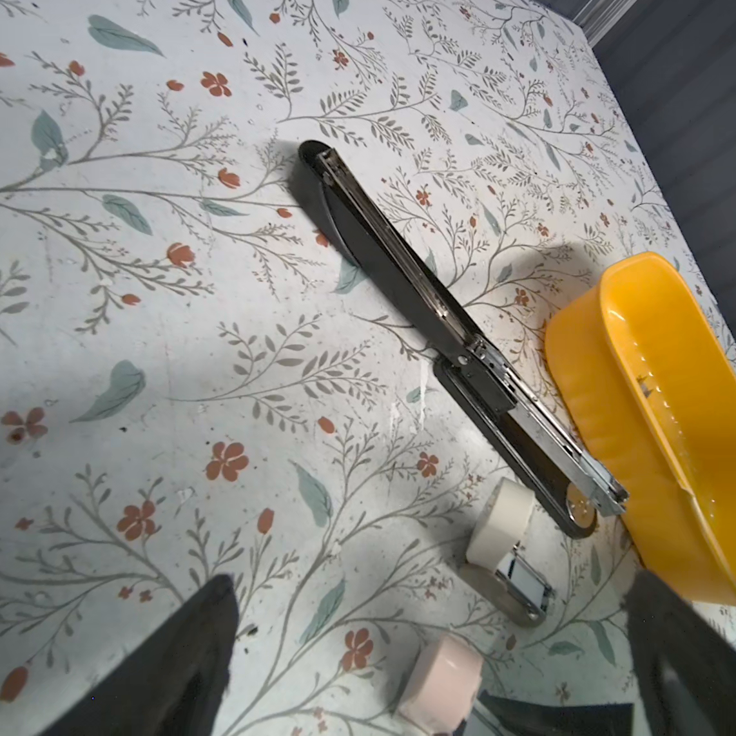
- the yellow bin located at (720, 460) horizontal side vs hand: right
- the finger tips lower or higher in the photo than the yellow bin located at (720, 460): lower
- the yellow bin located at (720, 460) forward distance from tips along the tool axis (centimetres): 24
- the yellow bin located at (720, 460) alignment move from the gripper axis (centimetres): right 27, then down 17
